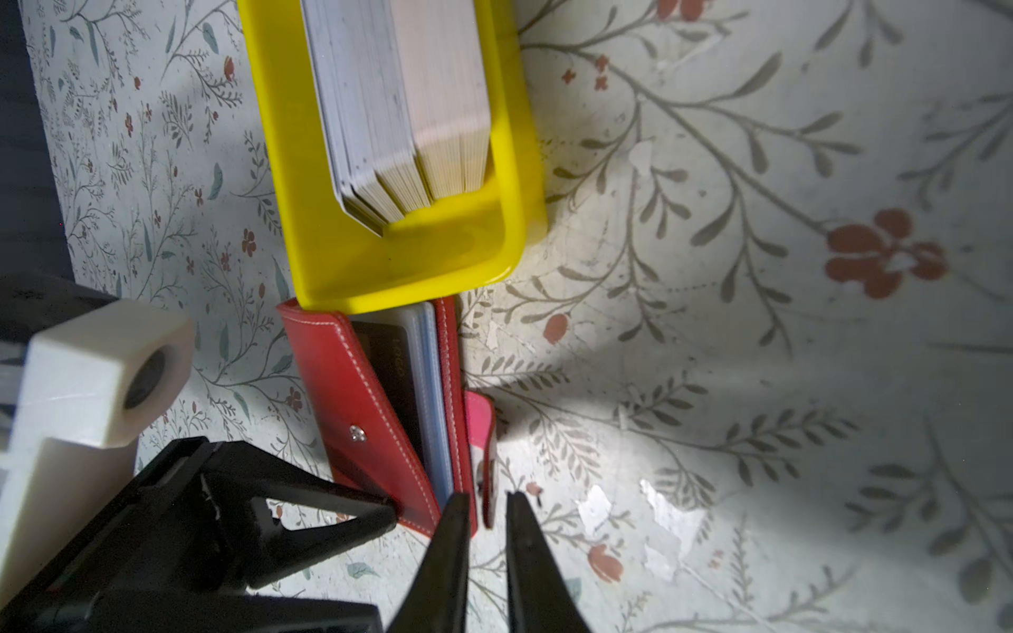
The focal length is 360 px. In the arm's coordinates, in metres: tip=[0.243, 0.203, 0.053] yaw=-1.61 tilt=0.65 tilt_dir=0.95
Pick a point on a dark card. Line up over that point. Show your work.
Dark card: at (392, 372)
Going straight down, the gripper lands at: (548, 442)
Error right in the image ≈ -0.063 m
Error up in the image ≈ 0.020 m
Image right, in the arm's axes = (cos(yaw), sin(yaw)) = (cos(-1.61), sin(-1.61)) = (-0.039, -0.999)
Image up, in the arm's axes = (-sin(yaw), cos(yaw)) = (0.999, -0.039)
Move = error right × image right + error up × image up = -0.063 × (-0.039, -0.999) + 0.020 × (0.999, -0.039) = (0.022, 0.062) m
New position = tip + move = (0.243, 0.203) + (0.022, 0.062) = (0.265, 0.265) m
Length of the move = √(0.022² + 0.062²) = 0.066 m
Lined up to begin with (within 0.02 m)? 0.066 ≥ 0.02, so no
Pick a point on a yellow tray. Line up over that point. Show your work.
Yellow tray: at (306, 219)
Going straight down, the gripper lands at: (548, 442)
Error right in the image ≈ -0.081 m
Error up in the image ≈ 0.076 m
Image right, in the arm's axes = (cos(yaw), sin(yaw)) = (cos(-1.61), sin(-1.61)) = (-0.039, -0.999)
Image up, in the arm's axes = (-sin(yaw), cos(yaw)) = (0.999, -0.039)
Move = error right × image right + error up × image up = -0.081 × (-0.039, -0.999) + 0.076 × (0.999, -0.039) = (0.079, 0.078) m
New position = tip + move = (0.243, 0.203) + (0.079, 0.078) = (0.322, 0.281) m
Length of the move = √(0.079² + 0.078²) = 0.111 m
Lined up to begin with (within 0.02 m)? 0.111 ≥ 0.02, so no
